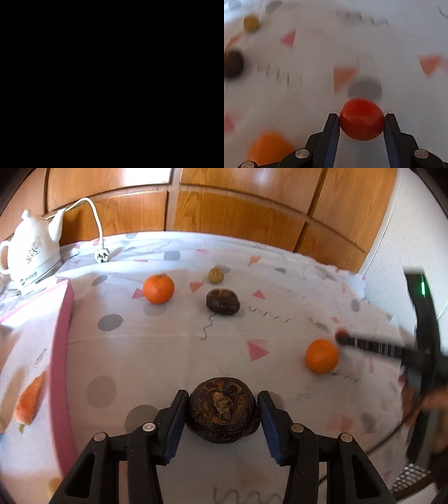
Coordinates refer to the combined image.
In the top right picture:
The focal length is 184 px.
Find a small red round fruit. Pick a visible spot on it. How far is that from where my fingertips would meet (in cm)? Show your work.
Where the fingertips would meet: pixel (362, 120), depth ≈ 12.9 cm
Small red round fruit: pixel (362, 123), depth ≈ 11.1 cm
Ahead = object depth - fingertip depth = 11.1 - 12.9 = -1.8 cm
Right of the fingertips ≈ 0.0 cm
Down from the fingertips ≈ -0.3 cm
Total distance = √(ahead² + right² + down²) = √((-1.8)² + 0.0² + (-0.3)²) = 1.8 cm
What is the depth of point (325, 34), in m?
0.208
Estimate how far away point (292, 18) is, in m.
0.232
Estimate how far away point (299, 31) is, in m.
0.217
